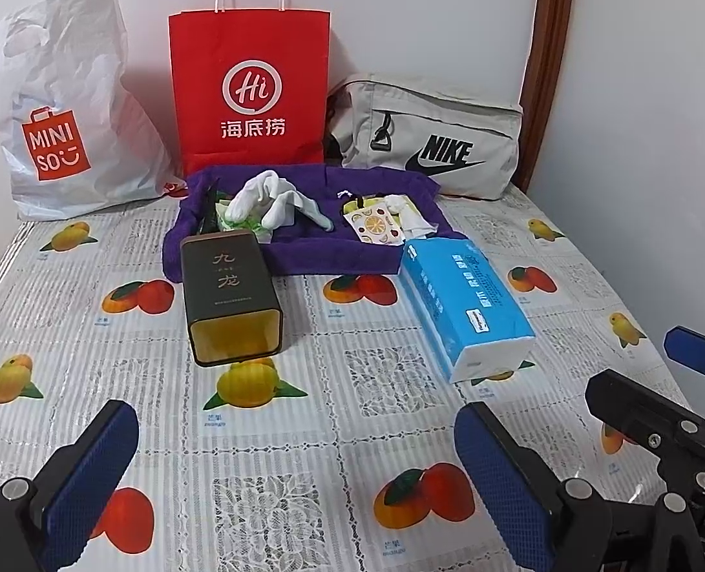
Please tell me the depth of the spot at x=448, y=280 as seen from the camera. 388 mm
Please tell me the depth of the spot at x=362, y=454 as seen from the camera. 296 mm
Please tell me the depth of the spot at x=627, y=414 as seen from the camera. 112 mm
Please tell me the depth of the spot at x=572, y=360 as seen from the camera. 406 mm
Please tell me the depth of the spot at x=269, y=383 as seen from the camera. 336 mm
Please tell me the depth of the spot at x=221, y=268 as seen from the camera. 344 mm
